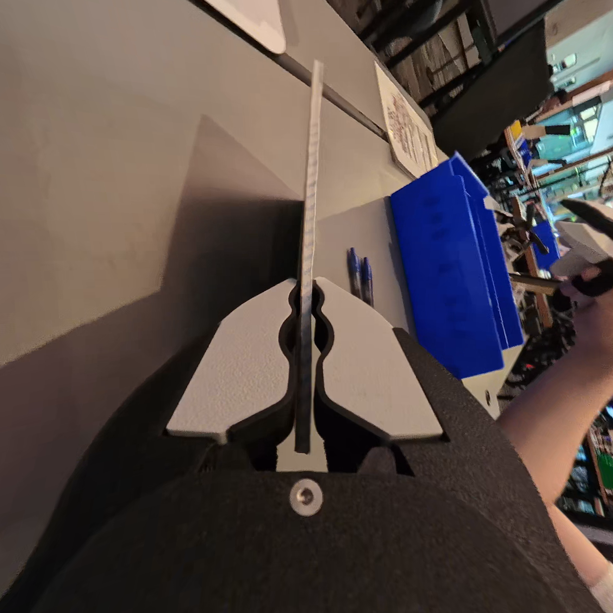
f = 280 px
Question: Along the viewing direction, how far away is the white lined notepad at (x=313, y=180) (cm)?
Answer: Roughly 13.3 centimeters.

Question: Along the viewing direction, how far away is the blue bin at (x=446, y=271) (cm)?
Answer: Roughly 37.7 centimeters.

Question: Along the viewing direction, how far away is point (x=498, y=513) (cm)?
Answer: Roughly 5.2 centimeters.

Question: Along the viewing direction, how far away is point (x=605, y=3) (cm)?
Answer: Roughly 442.2 centimeters.

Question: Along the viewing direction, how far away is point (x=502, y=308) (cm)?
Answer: Roughly 50.8 centimeters.

